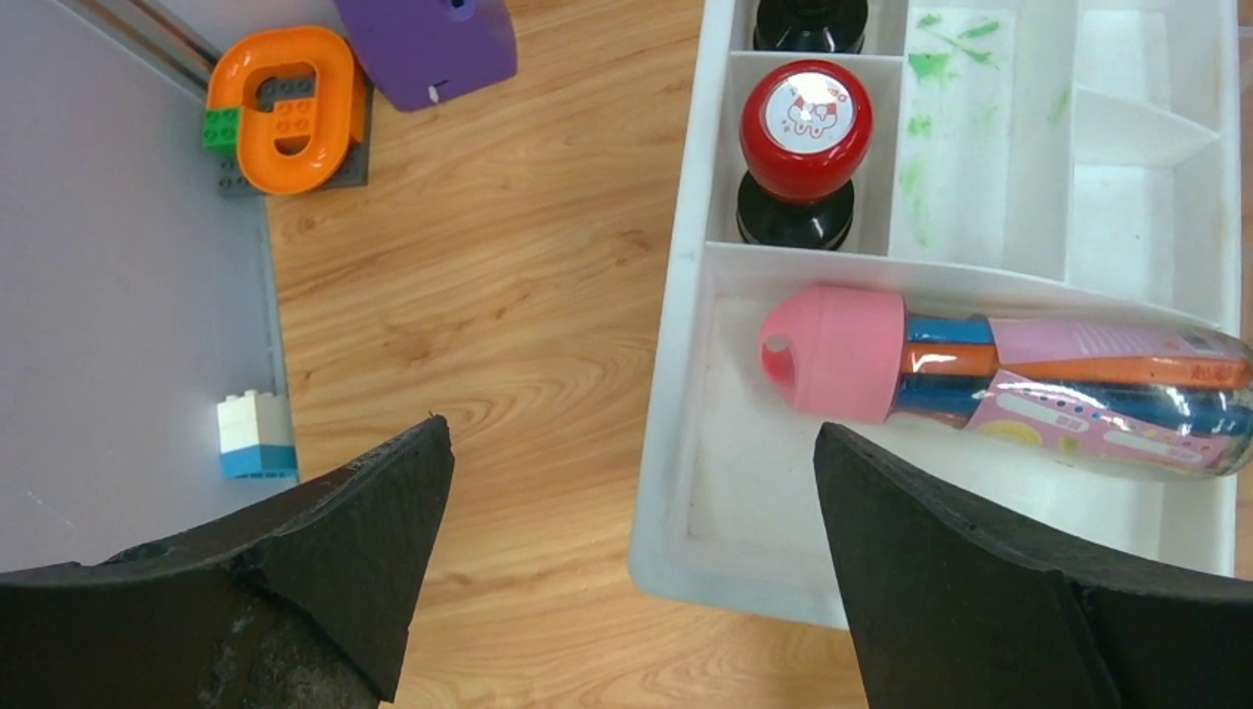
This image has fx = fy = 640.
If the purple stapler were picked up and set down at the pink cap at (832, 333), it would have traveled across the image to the right.
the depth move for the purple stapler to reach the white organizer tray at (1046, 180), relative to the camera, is closer
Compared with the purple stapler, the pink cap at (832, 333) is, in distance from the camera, closer.
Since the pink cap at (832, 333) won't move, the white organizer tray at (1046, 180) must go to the left in the image to meet it.
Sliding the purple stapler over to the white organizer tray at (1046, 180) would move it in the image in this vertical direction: down.
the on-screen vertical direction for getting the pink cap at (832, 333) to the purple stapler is up
